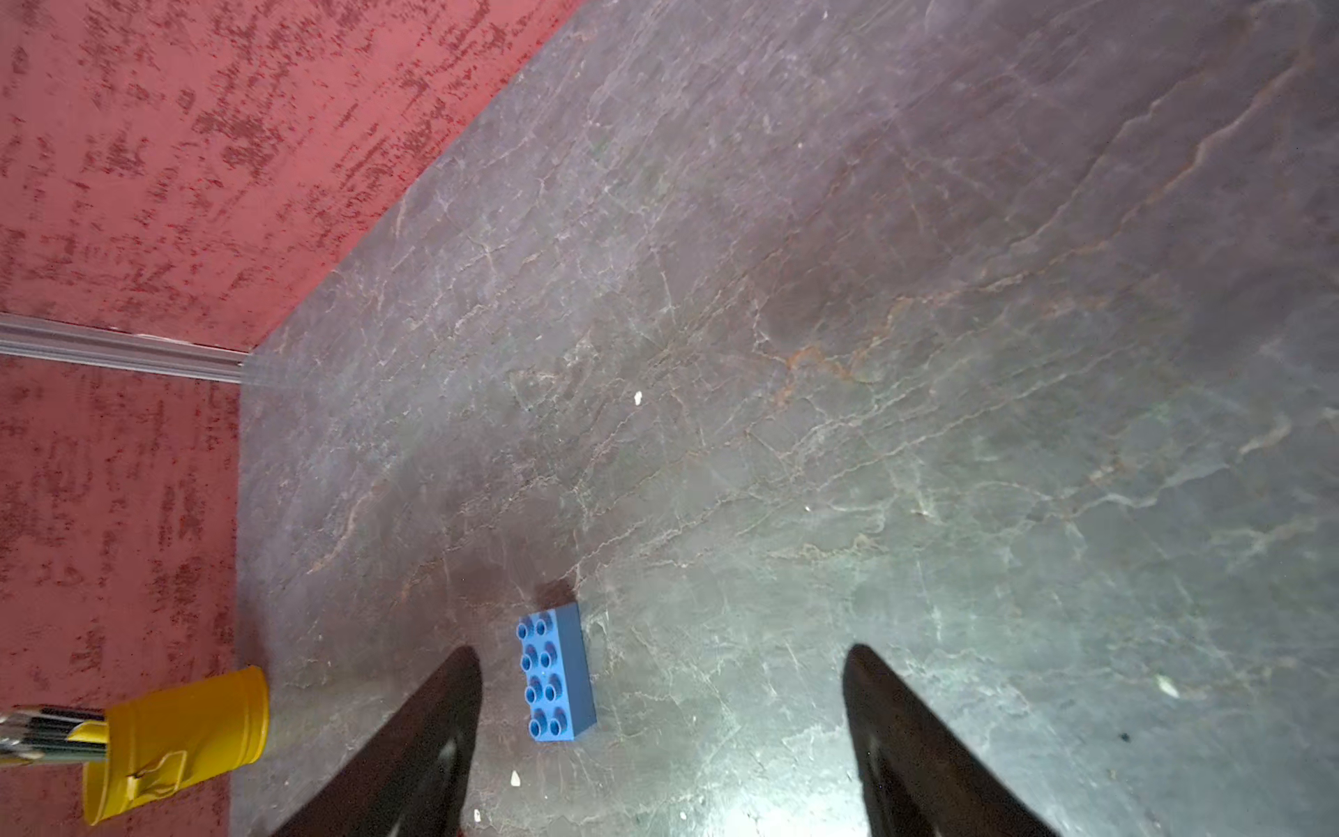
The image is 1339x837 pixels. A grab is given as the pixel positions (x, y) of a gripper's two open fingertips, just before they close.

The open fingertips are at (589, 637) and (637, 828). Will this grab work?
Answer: No

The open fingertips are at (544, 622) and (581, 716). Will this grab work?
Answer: No

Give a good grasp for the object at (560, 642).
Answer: [[552, 583], [570, 757]]

